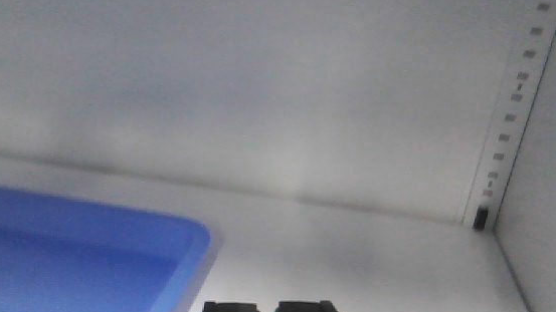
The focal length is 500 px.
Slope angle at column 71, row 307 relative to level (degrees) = 1 degree
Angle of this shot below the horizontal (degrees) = 22 degrees
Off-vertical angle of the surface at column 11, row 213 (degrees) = 26 degrees
